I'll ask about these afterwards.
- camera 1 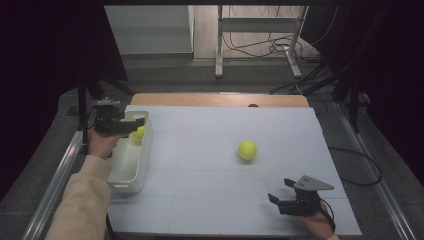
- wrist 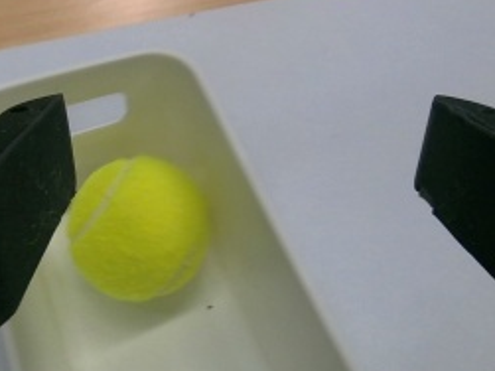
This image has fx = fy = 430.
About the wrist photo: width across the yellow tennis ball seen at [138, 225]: 63 mm
